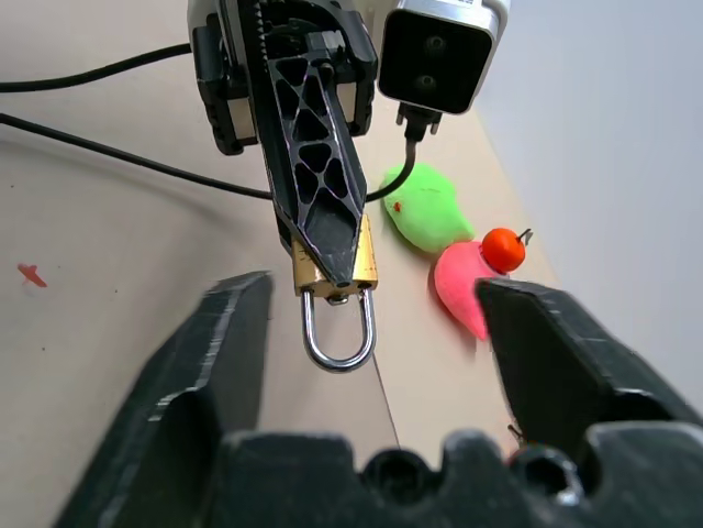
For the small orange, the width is 4.2cm.
